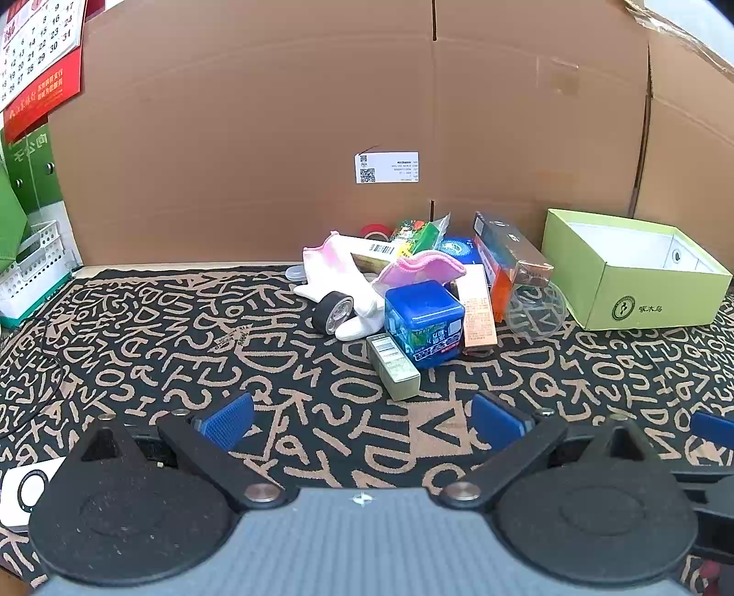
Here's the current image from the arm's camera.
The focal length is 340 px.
Operator: Check which of the cardboard wall located at (275, 138) and the blue tub located at (422, 321) is farther from the camera.
Robot: The cardboard wall is the more distant one.
Operator: Estimate, in the real 3D scene, the distance from the cloth located at (184, 321) to the blue tub located at (422, 321). (Unit: m)
Robot: My estimate is 0.267 meters.
Operator: Range to point (486, 293), in m?
Robot: Roughly 0.307 meters from the viewpoint.
Operator: Give me the depth of the cloth located at (184, 321). (Unit: m)
Robot: The camera is 0.356 meters from the cloth located at (184, 321).
Operator: Which is the closer of the two, point (199, 471) or point (622, 236)?
Robot: Point (199, 471) is nearer the lens.
Operator: Please report the distance between the lens and point (221, 133). (Unit: m)
Robot: I'd estimate 0.387 meters.
Operator: Which is further into the scene, point (338, 103) or point (615, 317)?
Robot: My answer is point (338, 103).
